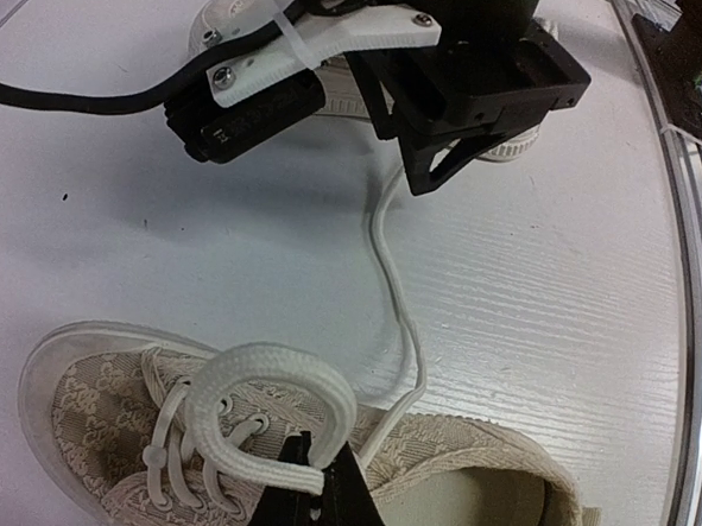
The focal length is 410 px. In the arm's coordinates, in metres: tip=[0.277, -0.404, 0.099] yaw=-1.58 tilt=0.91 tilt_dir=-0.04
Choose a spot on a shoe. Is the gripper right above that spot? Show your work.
Shoe: at (114, 419)
Going straight down, the gripper lands at: (313, 441)
Error right in the image ≈ -0.085 m
Error up in the image ≈ 0.003 m
Image right, in the arm's axes = (cos(yaw), sin(yaw)) = (cos(-1.58), sin(-1.58)) = (-0.009, -1.000)
Image up, in the arm's axes = (-sin(yaw), cos(yaw)) = (1.000, -0.009)
Move = error right × image right + error up × image up = -0.085 × (-0.009, -1.000) + 0.003 × (1.000, -0.009) = (0.004, 0.085) m
New position = tip + move = (0.277, -0.404) + (0.004, 0.085) = (0.281, -0.319) m
Distance to move = √(0.004² + 0.085²) = 0.085 m
Lined up (within 0.02 m)? 0.085 ≥ 0.02, so no
